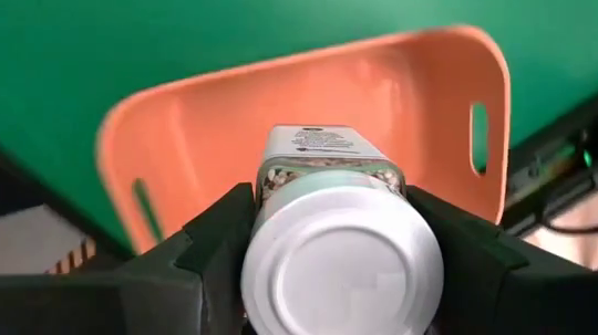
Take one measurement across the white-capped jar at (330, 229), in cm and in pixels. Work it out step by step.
True size ≈ 3.7 cm
Edges: (253, 229), (431, 229)
Size in the image = 431 − 253 = 178 px
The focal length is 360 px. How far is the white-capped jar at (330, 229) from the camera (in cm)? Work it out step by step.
Depth = focal length × true size / size in the image = 360 × 3.7 / 178 = 7.5 cm
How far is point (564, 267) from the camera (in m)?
0.060
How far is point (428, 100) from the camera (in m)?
0.256
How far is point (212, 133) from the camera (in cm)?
25.2
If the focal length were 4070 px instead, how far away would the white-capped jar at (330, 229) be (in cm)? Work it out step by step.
Depth = focal length × true size / size in the image = 4070 × 3.7 / 178 = 84.6 cm
